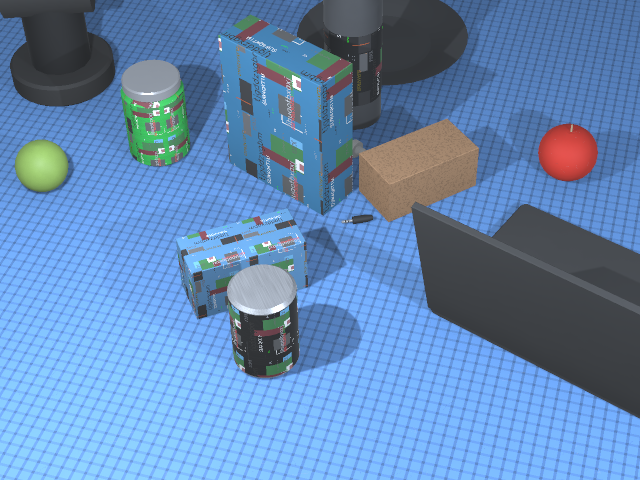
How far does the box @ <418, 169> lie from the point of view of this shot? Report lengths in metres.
I'd say 1.52 metres.
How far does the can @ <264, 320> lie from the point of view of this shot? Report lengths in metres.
I'd say 1.30 metres.
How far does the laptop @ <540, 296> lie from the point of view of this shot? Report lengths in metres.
I'd say 1.25 metres.
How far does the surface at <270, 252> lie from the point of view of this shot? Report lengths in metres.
I'd say 1.40 metres.
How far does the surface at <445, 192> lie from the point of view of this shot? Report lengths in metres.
I'd say 1.57 metres.
